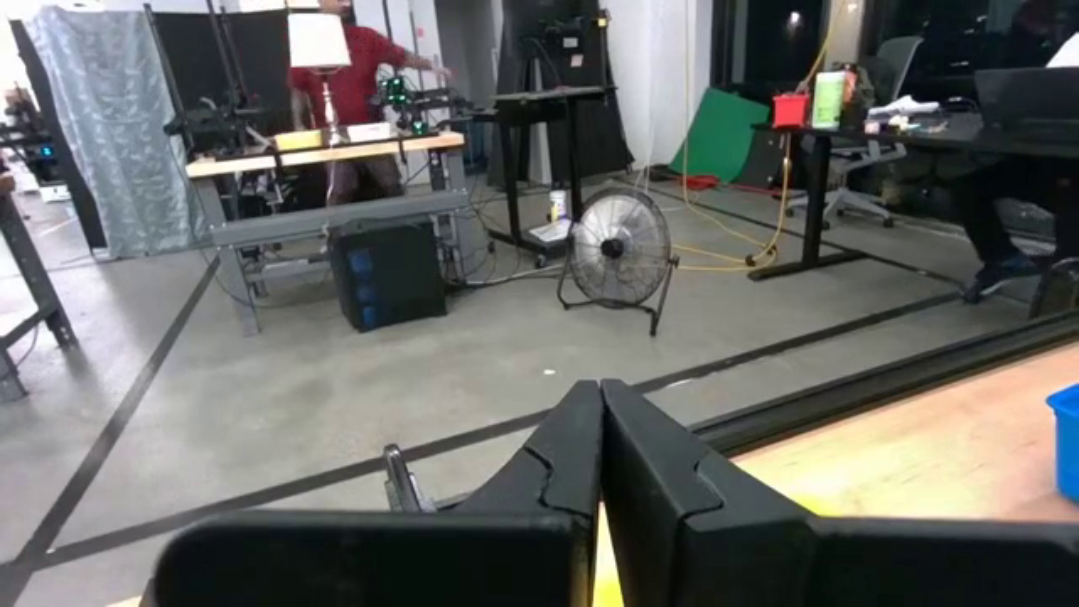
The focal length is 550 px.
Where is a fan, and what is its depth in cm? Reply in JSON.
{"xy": [619, 260], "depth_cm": 232.8}
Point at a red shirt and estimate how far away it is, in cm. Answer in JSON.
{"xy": [354, 93], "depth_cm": 284.5}
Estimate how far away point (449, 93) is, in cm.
282.2
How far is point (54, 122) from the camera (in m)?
3.487
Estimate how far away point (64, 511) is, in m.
1.583
